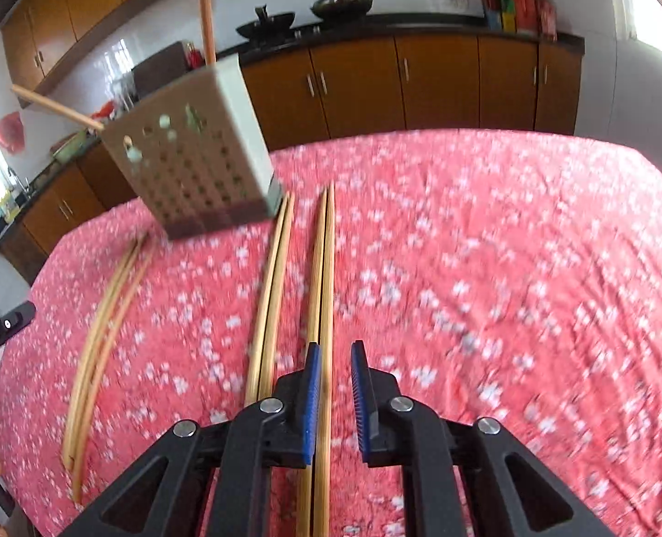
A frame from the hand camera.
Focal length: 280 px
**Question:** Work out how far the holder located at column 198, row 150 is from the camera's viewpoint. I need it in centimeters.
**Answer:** ~19.3 cm

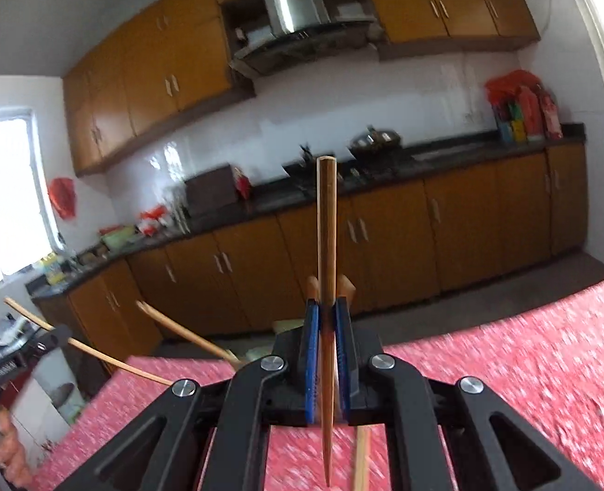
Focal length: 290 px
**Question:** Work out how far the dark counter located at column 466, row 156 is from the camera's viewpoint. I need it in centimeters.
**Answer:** ~129.6 cm

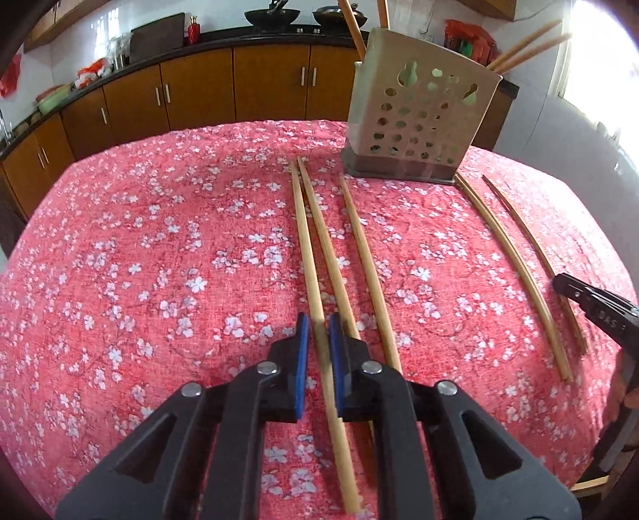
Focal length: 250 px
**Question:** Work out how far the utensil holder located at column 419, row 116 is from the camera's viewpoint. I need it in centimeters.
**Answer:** ~17.6 cm

